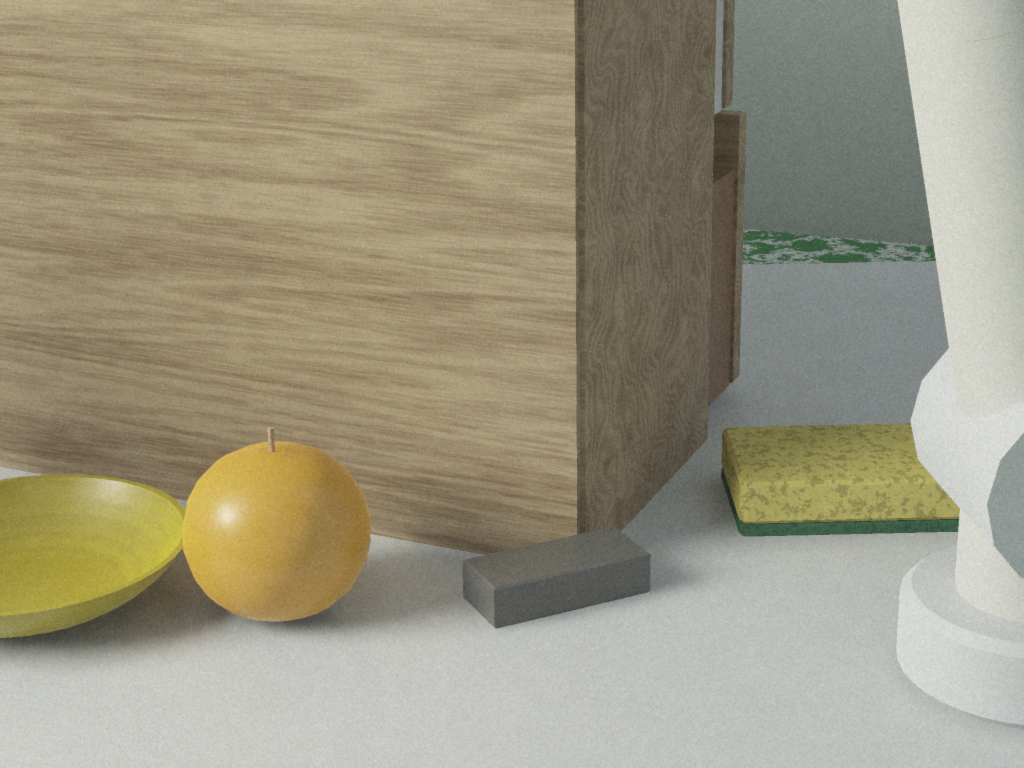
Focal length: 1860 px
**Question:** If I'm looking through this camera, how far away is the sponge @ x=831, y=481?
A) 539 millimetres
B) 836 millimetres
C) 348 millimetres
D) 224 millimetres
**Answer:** B) 836 millimetres

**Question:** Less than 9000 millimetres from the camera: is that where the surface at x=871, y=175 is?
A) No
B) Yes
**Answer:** B) Yes

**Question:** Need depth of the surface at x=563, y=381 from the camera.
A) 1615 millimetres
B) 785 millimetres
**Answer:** B) 785 millimetres

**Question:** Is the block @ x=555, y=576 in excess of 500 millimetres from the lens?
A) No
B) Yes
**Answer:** B) Yes

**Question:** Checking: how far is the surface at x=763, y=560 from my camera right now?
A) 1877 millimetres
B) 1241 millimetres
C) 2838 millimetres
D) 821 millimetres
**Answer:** D) 821 millimetres

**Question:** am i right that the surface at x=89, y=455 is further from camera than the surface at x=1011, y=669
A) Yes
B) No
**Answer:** A) Yes

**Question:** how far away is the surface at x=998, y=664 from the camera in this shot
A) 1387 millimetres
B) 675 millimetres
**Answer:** B) 675 millimetres

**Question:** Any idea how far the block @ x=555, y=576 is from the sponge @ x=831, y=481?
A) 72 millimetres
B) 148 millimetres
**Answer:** B) 148 millimetres

